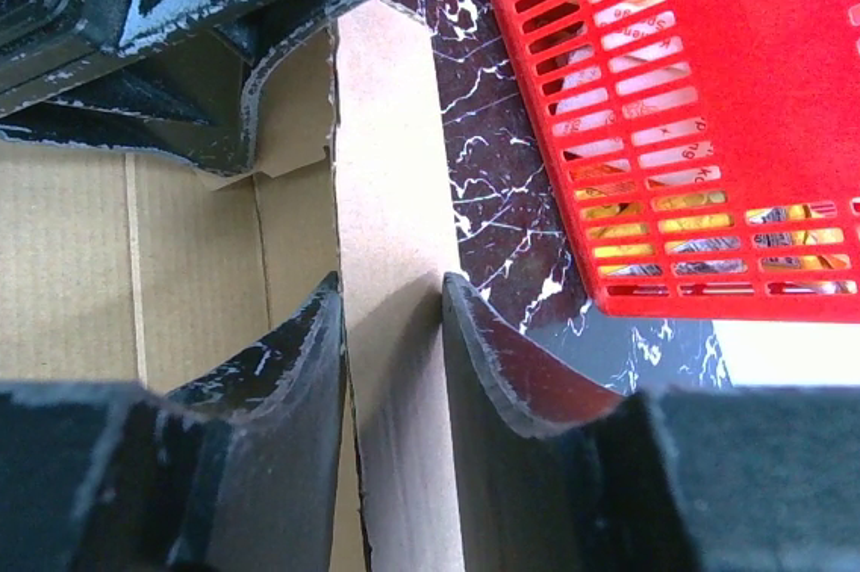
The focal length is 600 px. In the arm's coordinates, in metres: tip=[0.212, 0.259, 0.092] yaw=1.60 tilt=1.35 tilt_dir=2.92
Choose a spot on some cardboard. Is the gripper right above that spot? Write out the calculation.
Cardboard: pixel (73, 265)
Spot straight below the gripper: (397, 292)
Offset right in the picture ≈ -0.051 m
Offset up in the picture ≈ 0.011 m
Picture right, in the arm's axes = (cos(yaw), sin(yaw)) = (cos(1.60), sin(1.60)) = (-0.029, 1.000)
Picture up, in the arm's axes = (-sin(yaw), cos(yaw)) = (-1.000, -0.029)
Move = offset right * picture right + offset up * picture up = -0.051 * (-0.029, 1.000) + 0.011 * (-1.000, -0.029) = (-0.010, -0.051) m
New position = tip + move = (0.212, 0.259) + (-0.010, -0.051) = (0.202, 0.208) m
Distance to move = sqrt((-0.010)^2 + (-0.051)^2) = 0.052 m
Lined up (within 0.02 m)? 0.052 >= 0.02, so no
